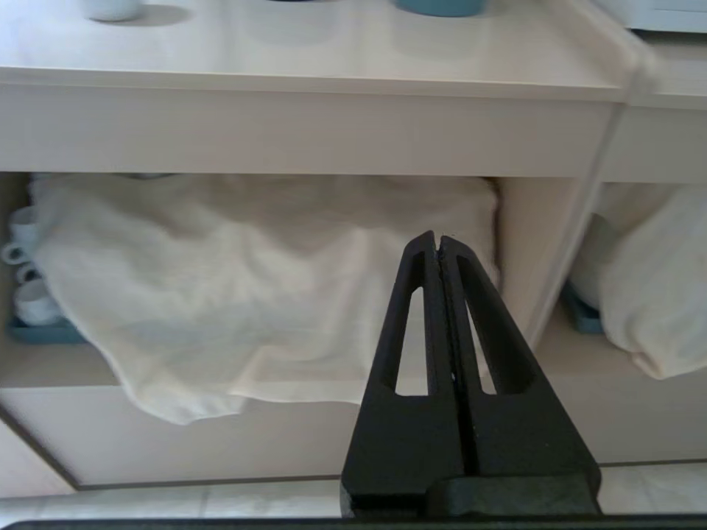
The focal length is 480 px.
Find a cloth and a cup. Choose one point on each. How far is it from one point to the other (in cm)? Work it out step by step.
Cloth: at (220, 273), depth ~ 71.9 cm
Cup: at (37, 306), depth ~ 75.3 cm
Gap in the image plane ~ 31.1 cm
Depth gap = 75.3 - 71.9 = 3.4 cm
Total distance = sqrt(gap in the image plane**2 + depth gap**2) = sqrt(31.1**2 + 3.4**2) = 31.3 cm
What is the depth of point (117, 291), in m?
0.72
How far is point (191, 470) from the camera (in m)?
0.97
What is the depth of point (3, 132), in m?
0.44
